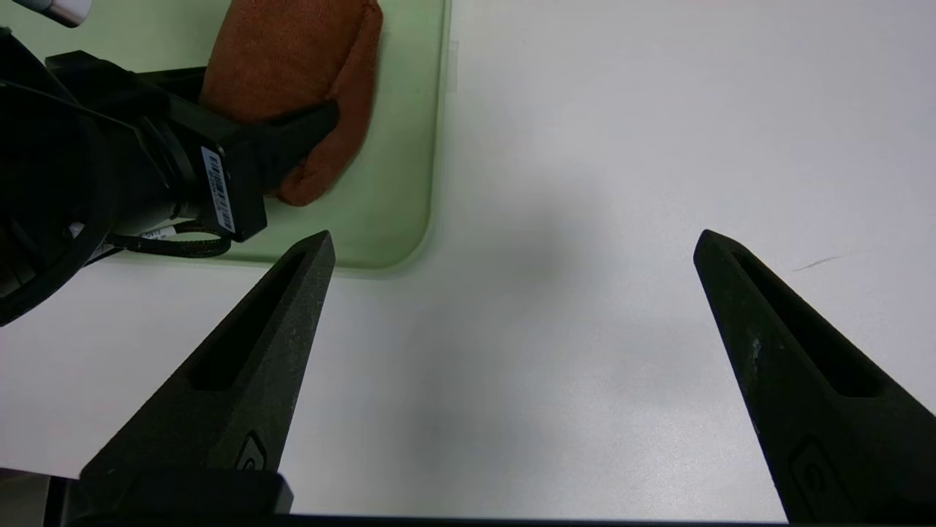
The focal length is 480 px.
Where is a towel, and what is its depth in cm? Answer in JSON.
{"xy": [293, 50], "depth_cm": 22.7}
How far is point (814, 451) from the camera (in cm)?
7.3
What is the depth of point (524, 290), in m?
0.258
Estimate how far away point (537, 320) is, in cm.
25.6
